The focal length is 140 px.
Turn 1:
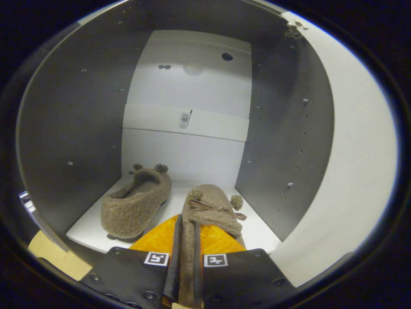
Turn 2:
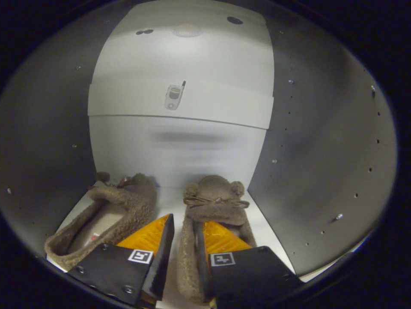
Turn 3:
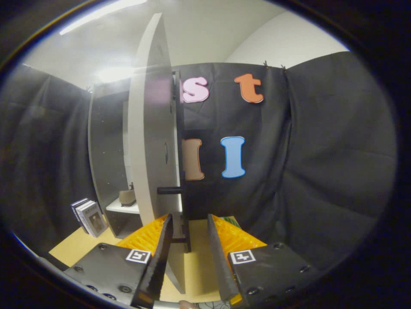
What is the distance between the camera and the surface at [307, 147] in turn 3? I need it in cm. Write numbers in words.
seventy-four centimetres
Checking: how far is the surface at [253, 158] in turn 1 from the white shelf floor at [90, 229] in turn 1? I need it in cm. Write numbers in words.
thirty-seven centimetres
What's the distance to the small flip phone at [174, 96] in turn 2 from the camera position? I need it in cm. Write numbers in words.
twenty-one centimetres
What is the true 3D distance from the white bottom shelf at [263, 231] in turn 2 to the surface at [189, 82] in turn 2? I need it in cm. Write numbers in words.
thirty centimetres
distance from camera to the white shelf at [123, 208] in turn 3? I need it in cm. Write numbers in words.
forty-eight centimetres
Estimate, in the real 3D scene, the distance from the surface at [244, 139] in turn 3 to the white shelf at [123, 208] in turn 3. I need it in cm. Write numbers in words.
eighty-four centimetres
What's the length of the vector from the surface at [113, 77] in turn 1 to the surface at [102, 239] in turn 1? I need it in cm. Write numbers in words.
thirty-four centimetres
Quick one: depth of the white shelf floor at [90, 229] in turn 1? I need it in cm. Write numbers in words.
twelve centimetres
